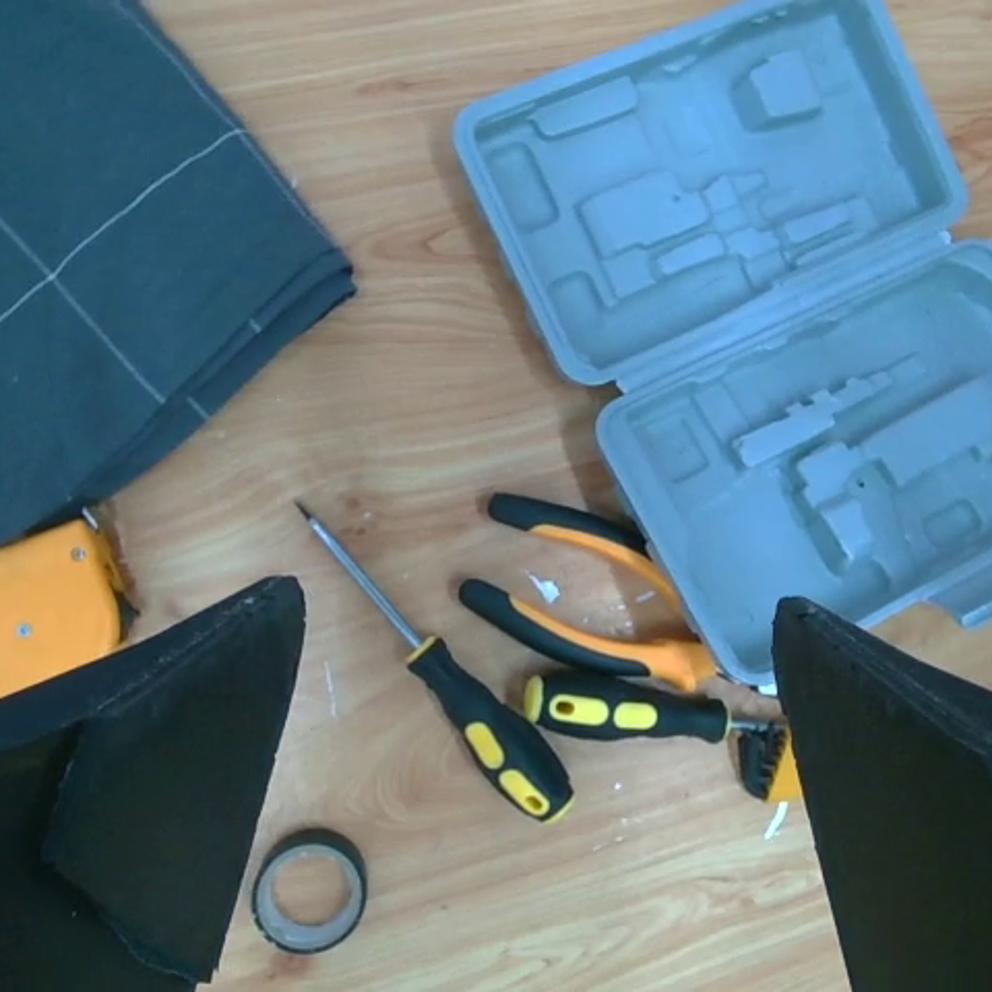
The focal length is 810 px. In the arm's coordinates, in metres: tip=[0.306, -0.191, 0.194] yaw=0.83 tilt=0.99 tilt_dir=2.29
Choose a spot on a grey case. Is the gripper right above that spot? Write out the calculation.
Grey case: pixel (858, 412)
Where the gripper would land: (464, 595)
Gap right in the image ≈ 0.160 m
Gap up in the image ≈ 0.080 m
Image right, in the arm's axes = (cos(yaw), sin(yaw)) = (cos(0.83), sin(0.83)) = (0.675, 0.738)
Image up, in the arm's axes = (-sin(yaw), cos(yaw)) = (-0.738, 0.675)
Move = gap right × image right + gap up × image up = 0.160 × (0.675, 0.738) + 0.080 × (-0.738, 0.675) = (0.049, 0.172) m
New position = tip + move = (0.306, -0.191) + (0.049, 0.172) = (0.355, -0.019) m
Length of the move = √(0.049² + 0.172²) = 0.179 m
Lined up (within 0.02 m)? 0.179 ≥ 0.02, so no
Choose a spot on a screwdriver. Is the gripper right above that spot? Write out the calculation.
Screwdriver: pixel (513, 755)
Where the gripper would land: (464, 595)
Gap right in the image ≈ 0.020 m
Gap up in the image ≈ -0.059 m
Image right, in the arm's axes = (cos(yaw), sin(yaw)) = (cos(0.83), sin(0.83)) = (0.675, 0.738)
Image up, in the arm's axes = (-sin(yaw), cos(yaw)) = (-0.738, 0.675)
Move = gap right × image right + gap up × image up = 0.020 × (0.675, 0.738) + (-0.059) × (-0.738, 0.675) = (0.057, -0.025) m
New position = tip + move = (0.306, -0.191) + (0.057, -0.025) = (0.363, -0.216) m
Length of the move = √(0.057² + (-0.025)²) = 0.062 m
Lined up (within 0.02 m)? 0.062 ≥ 0.02, so no
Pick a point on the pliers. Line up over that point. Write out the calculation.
Pliers: pixel (674, 660)
Where the gripper would land: (464, 595)
Gap right in the image ≈ 0.082 m
Gap up in the image ≈ -0.023 m
Image right, in the arm's axes = (cos(yaw), sin(yaw)) = (cos(0.83), sin(0.83)) = (0.675, 0.738)
Image up, in the arm's axes = (-sin(yaw), cos(yaw)) = (-0.738, 0.675)
Move = gap right × image right + gap up × image up = 0.082 × (0.675, 0.738) + (-0.023) × (-0.738, 0.675) = (0.072, 0.045) m
New position = tip + move = (0.306, -0.191) + (0.072, 0.045) = (0.378, -0.146) m
Length of the move = √(0.072² + 0.045²) = 0.085 m
Already lined up (within 0.02 m)? 0.085 ≥ 0.02, so no
